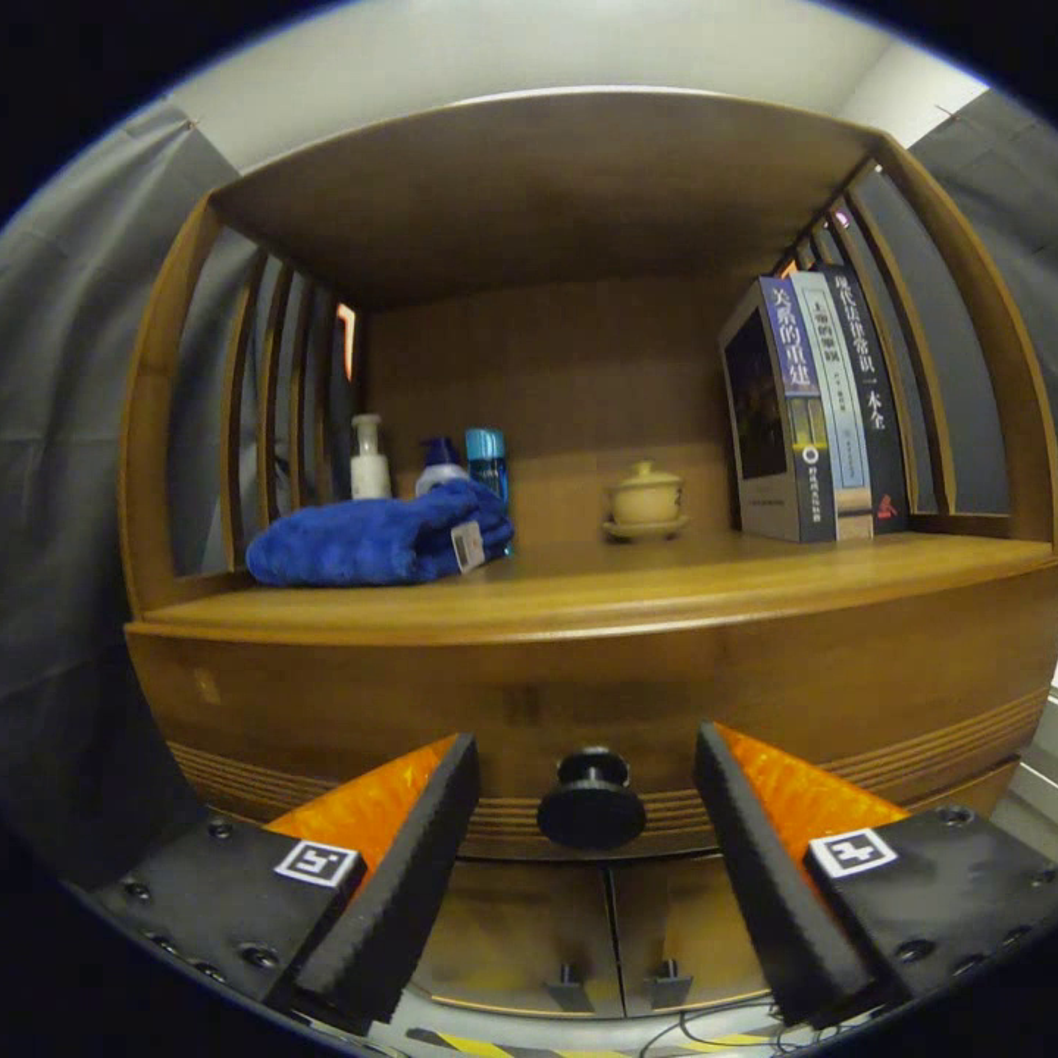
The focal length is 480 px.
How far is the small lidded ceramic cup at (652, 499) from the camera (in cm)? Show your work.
Real span ≈ 7.4 cm
Edges: (609, 504), (683, 497)
Apparent span = √((683 - 609)² + (504 - 497)²) = 74 px
Distance from the camera = focal length · real span / apparent span = 480 · 7.4 / 74 = 48.0 cm
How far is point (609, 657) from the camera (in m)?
0.192
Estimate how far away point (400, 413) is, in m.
0.570
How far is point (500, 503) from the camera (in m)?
0.443
